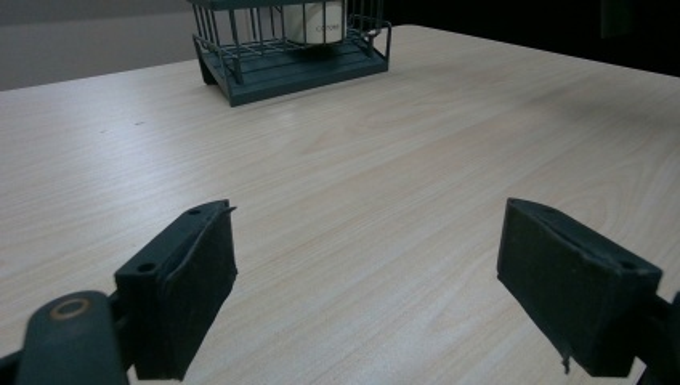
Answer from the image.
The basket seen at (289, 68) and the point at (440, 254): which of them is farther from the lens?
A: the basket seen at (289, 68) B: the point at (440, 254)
A: the basket seen at (289, 68)
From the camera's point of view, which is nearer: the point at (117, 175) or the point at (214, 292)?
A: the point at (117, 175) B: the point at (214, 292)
B: the point at (214, 292)
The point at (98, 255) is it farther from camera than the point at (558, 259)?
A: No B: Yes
B: Yes
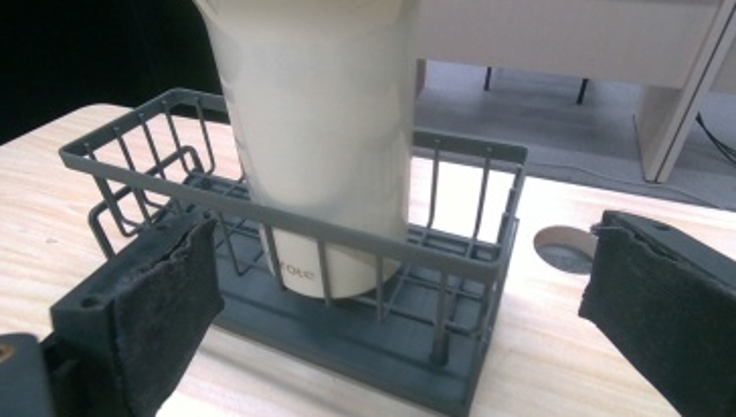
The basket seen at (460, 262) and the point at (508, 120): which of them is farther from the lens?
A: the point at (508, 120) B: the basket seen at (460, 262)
A: the point at (508, 120)
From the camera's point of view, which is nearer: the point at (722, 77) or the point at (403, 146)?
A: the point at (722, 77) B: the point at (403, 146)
B: the point at (403, 146)
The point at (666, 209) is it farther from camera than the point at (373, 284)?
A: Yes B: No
A: Yes
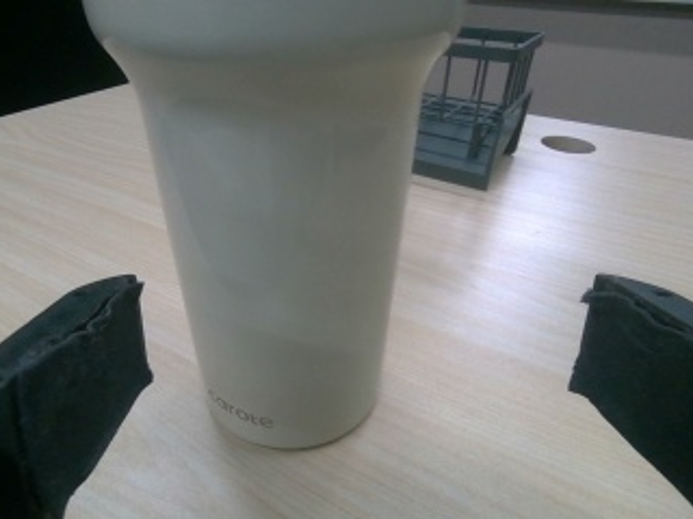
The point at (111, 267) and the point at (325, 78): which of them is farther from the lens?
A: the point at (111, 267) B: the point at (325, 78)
A: the point at (111, 267)
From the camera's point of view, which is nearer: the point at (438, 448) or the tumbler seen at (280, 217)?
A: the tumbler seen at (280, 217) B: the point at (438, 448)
A: the tumbler seen at (280, 217)
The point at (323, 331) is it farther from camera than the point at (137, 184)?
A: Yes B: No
B: No
